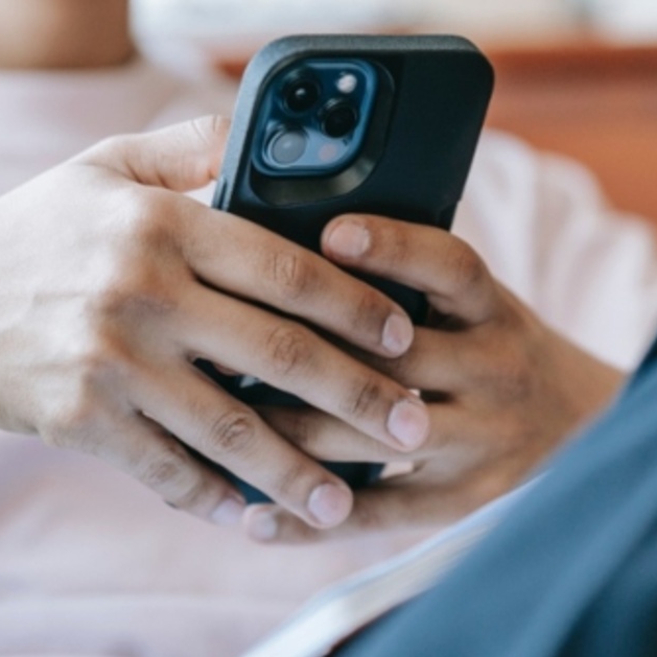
The estimated width of the smartphone located at [349, 151] is 7 cm.
At its longest, the smartphone located at [349, 151] measures roughly 14 cm.
The camera sees the smartphone located at [349, 151] at a depth of 70 cm.
